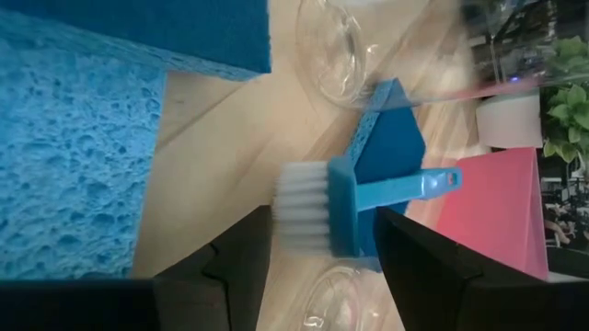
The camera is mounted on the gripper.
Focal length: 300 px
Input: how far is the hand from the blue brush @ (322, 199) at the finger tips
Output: 7 mm in a straight line.
